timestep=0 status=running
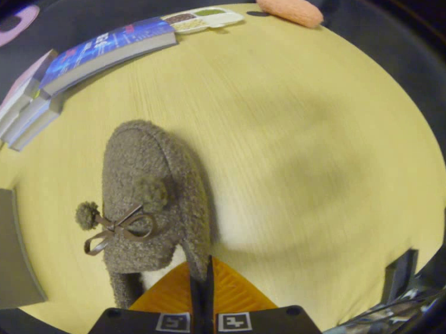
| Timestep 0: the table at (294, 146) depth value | 20.1 cm |
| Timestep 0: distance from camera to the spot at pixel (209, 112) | 22.3 cm |
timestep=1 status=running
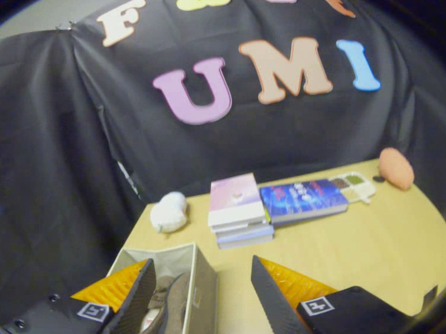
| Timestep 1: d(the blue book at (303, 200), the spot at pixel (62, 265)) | 86.2 cm |
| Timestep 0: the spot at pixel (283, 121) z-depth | 21.3 cm |
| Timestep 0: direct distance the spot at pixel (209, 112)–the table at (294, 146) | 10.7 cm |
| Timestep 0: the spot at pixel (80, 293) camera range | 14.7 cm |
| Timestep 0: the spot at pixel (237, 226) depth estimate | 17.4 cm |
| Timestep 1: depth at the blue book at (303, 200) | 56.5 cm |
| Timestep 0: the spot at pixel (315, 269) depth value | 15.3 cm |
